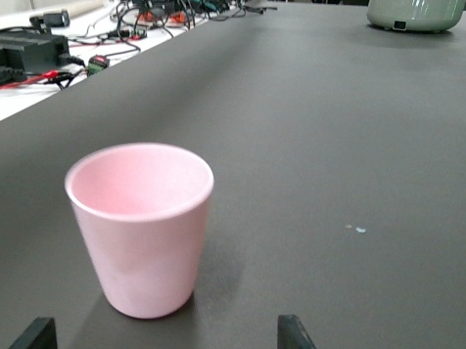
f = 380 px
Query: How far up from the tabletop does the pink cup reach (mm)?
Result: It's 82 millimeters tall.
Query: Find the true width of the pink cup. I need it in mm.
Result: About 65 millimeters, judging by the image.
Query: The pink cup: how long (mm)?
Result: I'd say 100 millimeters.
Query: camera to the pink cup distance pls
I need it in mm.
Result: The depth is 244 millimeters.
